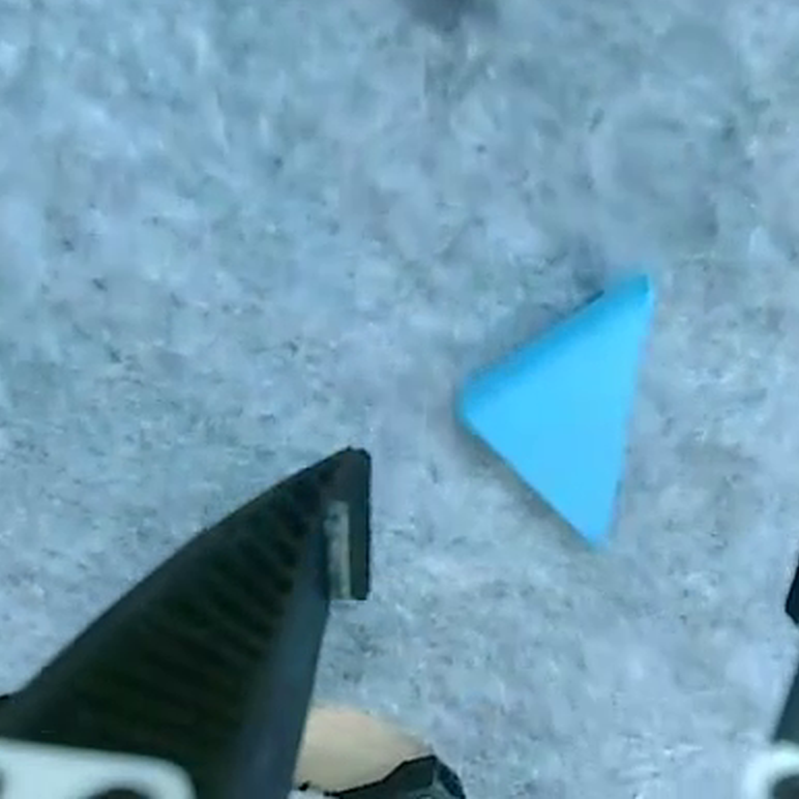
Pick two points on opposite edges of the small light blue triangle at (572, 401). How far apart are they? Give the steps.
Actual size: about 2.4 cm
Endpoints: (466, 383), (630, 411)
Size in the image = sqrt((630 - 466)^2 + (411 - 383)^2) = 166 px
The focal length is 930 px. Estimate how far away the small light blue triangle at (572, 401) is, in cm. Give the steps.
Distance = focal length * actual size / size in the image = 930 * 2.4 / 166 = 13.4 cm
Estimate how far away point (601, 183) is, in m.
0.126
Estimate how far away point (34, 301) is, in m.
0.138
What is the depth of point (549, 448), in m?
0.137
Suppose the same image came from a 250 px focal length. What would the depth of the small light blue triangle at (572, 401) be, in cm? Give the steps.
Distance = focal length * actual size / size in the image = 250 * 2.4 / 166 = 3.6 cm
